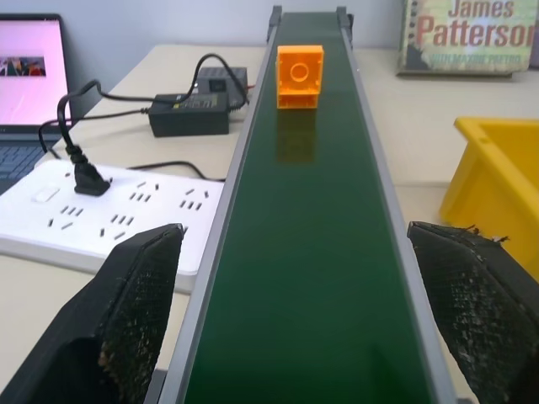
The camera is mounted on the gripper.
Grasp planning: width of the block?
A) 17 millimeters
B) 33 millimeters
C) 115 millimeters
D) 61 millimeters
B) 33 millimeters

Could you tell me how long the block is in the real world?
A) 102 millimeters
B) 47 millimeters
B) 47 millimeters

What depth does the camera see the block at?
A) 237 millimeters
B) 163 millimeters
A) 237 millimeters

